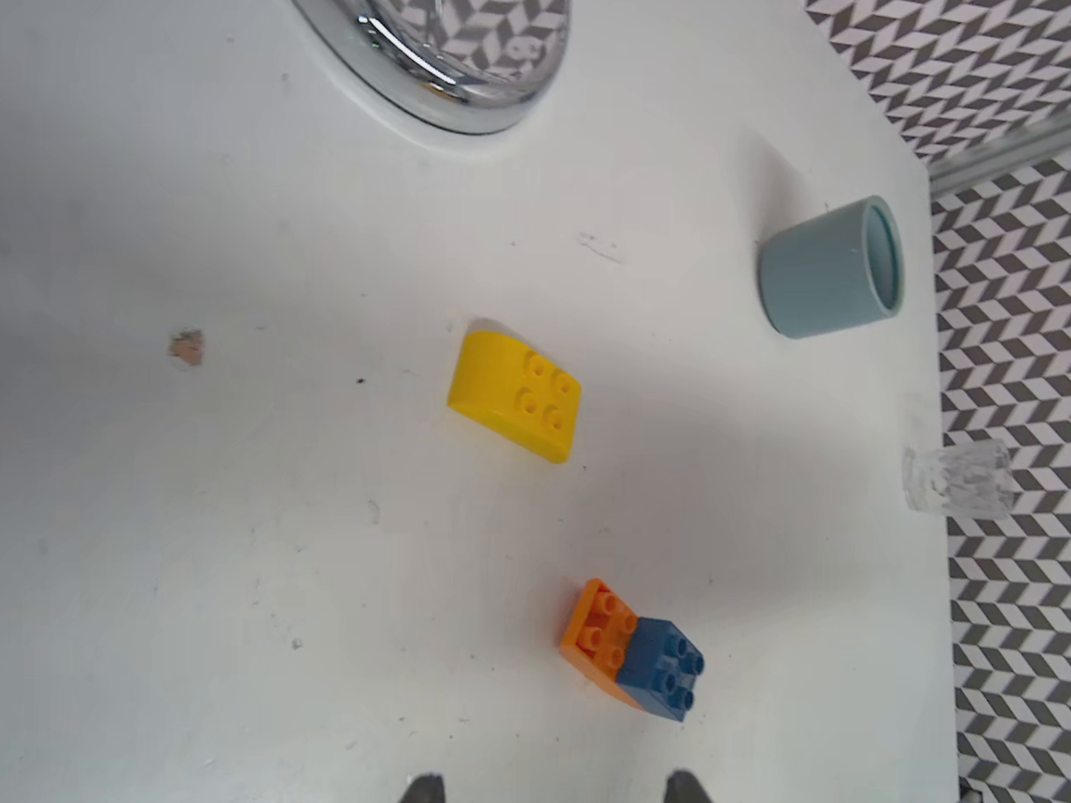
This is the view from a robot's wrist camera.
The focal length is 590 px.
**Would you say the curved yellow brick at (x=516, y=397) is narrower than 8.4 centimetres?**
Yes.

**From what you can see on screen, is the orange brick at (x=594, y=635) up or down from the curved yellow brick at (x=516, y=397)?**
Down.

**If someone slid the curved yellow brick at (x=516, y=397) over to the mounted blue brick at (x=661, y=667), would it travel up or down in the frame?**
Down.

